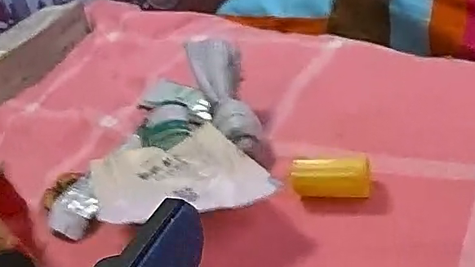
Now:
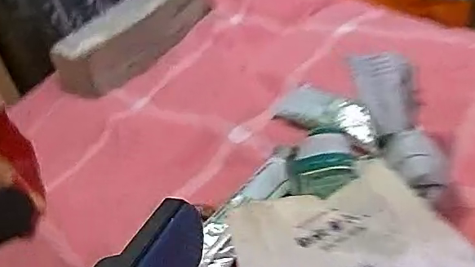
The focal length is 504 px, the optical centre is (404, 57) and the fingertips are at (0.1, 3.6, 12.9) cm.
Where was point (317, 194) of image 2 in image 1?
[158, 147]
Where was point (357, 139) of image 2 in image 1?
[198, 115]
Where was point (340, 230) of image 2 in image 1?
[170, 166]
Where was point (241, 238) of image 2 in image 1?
[98, 177]
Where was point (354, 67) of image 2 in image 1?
[191, 54]
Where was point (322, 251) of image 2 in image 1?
[156, 180]
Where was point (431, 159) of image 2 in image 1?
[245, 118]
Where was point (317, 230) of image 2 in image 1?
[153, 167]
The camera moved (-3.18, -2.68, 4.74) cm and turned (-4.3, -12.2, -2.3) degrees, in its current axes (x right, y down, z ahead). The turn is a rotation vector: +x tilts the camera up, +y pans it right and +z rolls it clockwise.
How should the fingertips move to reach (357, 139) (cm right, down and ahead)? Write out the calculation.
In image 1: (198, 115)
Lens distortion: significant, but it mostly cancels in the depth
With the camera's turn undone = (198, 115) rotated by (4.3, 12.2, 2.3) degrees = (314, 69)
Disparity in y = 69 - 139 = -70 px
Pixels from centre = 69 - 57 = 12 px
Depth = (focal length * move down - pixels from centre * move ahead) / disparity = (504 * (-2.68) - 12 * 4.74) / (-70) = (-1350.72 - 56.88) / (-70) = -1407.6 / (-70) = 20.1 cm
Right of the camera = (x - centre x) * depth / focal length = (357 - 404) * 20.1 / 504 = -1.9 cm
Down from the camera = (y - centre y) * depth / focal length = (139 - 57) * 20.1 / 504 = 3.3 cm
Offset = (right, down, depth) - fingertips = (-1.9, 3.3, 20.1) - (0.1, 3.6, 12.9) = (-2.0, -0.3, 7.2) cm
Would the fingertips close on that exact spot? no
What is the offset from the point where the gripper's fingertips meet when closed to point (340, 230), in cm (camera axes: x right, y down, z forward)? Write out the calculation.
In image 1: (170, 166)
Lens distortion: significant, but it mostly cancels in the depth
With the camera's turn undone = (170, 166) rotated by (4.3, 12.2, 2.3) degrees = (289, 114)
Disparity in y = 114 - 230 = -116 px
Pixels from centre = 114 - 57 = 57 px
Depth = (focal length * move down - pixels from centre * move ahead) / disparity = (504 * (-2.68) - 57 * 4.74) / (-116) = (-1350.72 - 270.18) / (-116) = -1620.9 / (-116) = 14.0 cm
Right of the camera ≈ -1.9 cm
Down from the camera ≈ 5.0 cm
Offset = (right, down, depth) - fingertips = (-1.9, 5.0, 14.0) - (0.1, 3.6, 12.9) = (-2.0, 1.4, 1.1) cm
Would the fingertips close on that exact spot? maybe
